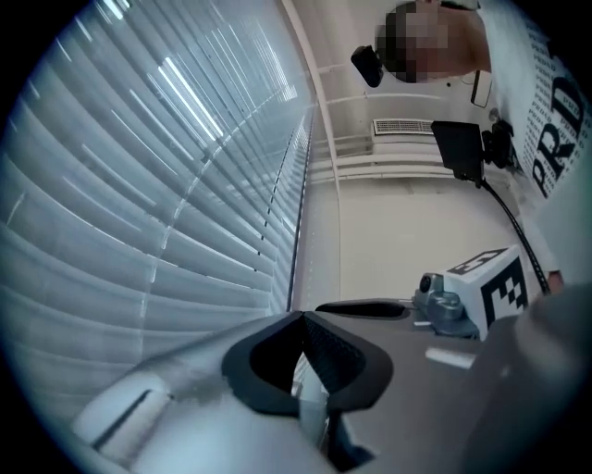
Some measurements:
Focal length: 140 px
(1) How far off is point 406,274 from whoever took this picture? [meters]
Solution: 1.39 m.
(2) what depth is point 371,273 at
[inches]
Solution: 60 in.
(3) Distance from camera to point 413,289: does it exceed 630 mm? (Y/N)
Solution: Y.
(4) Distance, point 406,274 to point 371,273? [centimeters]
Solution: 44 cm.
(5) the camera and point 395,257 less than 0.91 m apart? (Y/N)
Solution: N.
